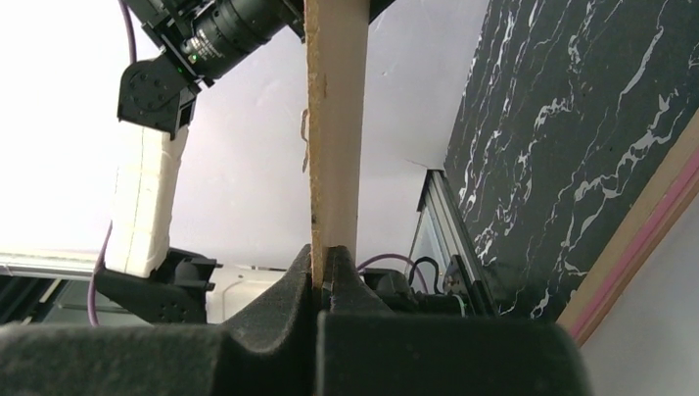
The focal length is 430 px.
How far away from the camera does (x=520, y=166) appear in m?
0.463

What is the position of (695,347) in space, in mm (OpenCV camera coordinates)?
(196, 85, 238)

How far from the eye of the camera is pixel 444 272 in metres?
0.672

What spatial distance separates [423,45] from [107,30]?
494mm

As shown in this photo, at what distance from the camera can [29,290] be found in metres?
2.687

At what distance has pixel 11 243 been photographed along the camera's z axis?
0.878m

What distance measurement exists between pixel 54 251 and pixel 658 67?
1.054m

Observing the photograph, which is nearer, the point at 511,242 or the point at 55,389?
the point at 55,389

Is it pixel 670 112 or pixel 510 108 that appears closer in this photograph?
pixel 670 112

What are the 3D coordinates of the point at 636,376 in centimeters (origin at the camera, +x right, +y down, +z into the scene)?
(18.9, 11.8, 27.7)

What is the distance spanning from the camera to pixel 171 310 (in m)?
0.444

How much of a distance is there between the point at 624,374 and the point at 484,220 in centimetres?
27.8

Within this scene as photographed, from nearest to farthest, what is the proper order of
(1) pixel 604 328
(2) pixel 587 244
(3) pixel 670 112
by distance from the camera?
(3) pixel 670 112
(1) pixel 604 328
(2) pixel 587 244

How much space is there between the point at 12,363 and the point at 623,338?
1.141 feet

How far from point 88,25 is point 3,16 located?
12.6 centimetres

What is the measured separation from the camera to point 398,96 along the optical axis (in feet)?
2.359

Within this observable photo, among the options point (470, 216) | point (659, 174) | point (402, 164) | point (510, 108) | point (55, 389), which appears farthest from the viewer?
point (402, 164)

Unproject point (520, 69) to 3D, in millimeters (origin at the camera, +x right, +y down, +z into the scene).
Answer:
(195, -147, 486)

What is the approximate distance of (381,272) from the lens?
56.2cm

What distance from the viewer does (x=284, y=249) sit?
898 mm

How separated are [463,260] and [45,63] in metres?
0.728

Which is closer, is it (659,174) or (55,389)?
(55,389)

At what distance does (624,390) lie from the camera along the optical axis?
0.285 m
